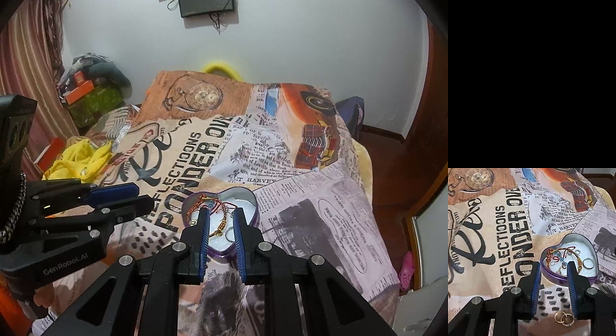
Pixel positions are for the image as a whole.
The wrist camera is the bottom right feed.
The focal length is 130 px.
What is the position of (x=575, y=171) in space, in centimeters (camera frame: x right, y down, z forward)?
(21.1, -41.2, 56.2)

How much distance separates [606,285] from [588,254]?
0.223ft

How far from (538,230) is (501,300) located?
0.701 feet

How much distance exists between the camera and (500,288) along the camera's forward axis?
215 mm

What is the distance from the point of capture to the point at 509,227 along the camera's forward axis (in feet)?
0.94

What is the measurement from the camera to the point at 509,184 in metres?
0.46

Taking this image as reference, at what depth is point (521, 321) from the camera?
0.18 m

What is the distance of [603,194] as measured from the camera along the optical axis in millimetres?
468

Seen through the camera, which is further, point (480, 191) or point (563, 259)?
point (480, 191)

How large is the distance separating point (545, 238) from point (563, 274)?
100 mm

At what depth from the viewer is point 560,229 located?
29.4 centimetres

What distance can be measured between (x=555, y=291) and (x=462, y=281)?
160mm

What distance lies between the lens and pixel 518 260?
0.24 meters

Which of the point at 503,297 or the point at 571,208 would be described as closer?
the point at 503,297

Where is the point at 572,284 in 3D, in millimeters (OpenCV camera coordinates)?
(28, 24, 90)

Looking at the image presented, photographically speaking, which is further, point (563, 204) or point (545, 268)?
point (563, 204)

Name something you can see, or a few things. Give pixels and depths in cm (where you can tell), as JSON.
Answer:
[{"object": "silver ring", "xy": [588, 263]}, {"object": "heart-shaped tin", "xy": [554, 276], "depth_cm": 20.7}, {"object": "printed bedspread", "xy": [485, 231], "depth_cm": 27.5}]

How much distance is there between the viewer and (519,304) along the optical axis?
0.08 metres
